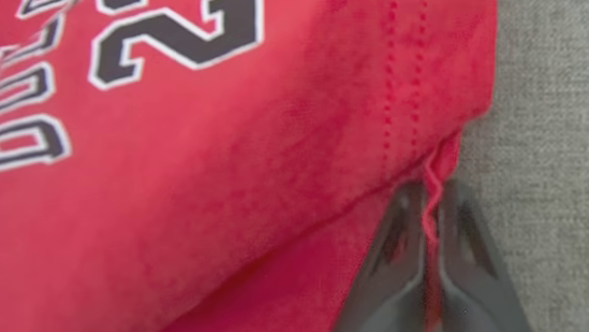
Order the surface at 519,148 and the surface at 483,315 by distance to the camera: which is closest?
surface at 483,315
The surface at 499,132 is how far from the camera in centimeters? Just the number.
9.5
Quick one: depth of the surface at 191,182 in centimeters? Just the number.
8.8
I need to know: is the surface at 263,120 over 20 centimeters from the camera?
Nope.
The surface at 191,182 and the surface at 212,46: distance in centimeters? Just the number.
2.4
what is distance of the surface at 212,46 to the camera
In centimeters, please. Just the number.
9.6
In this picture, how far from the camera is the surface at 20,128 in centimeters? Just the number.
10.1
How far would I have to move to get from the surface at 483,315 to the surface at 519,148 in a straight line in centimeters? Just the number.
4.0
